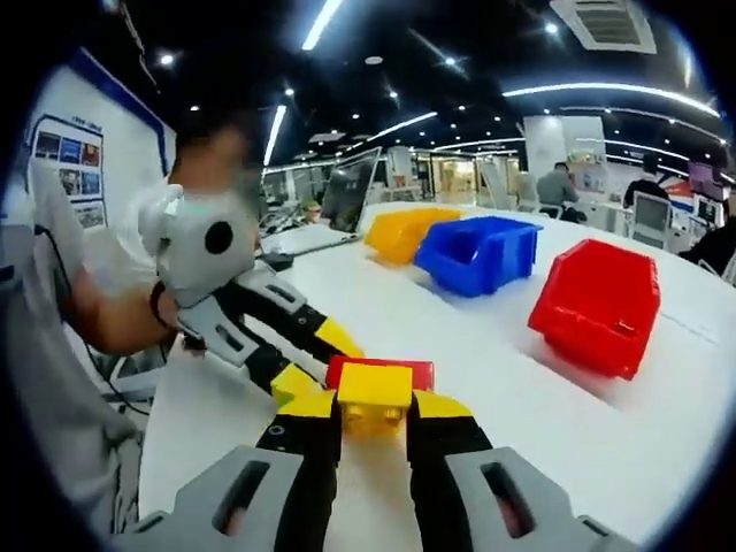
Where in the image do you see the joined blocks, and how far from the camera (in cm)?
(377, 385), 9.8 centimetres
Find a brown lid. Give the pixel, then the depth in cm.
no brown lid in view
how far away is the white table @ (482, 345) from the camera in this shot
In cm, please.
20.5 centimetres
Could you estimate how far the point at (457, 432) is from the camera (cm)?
6.6 centimetres
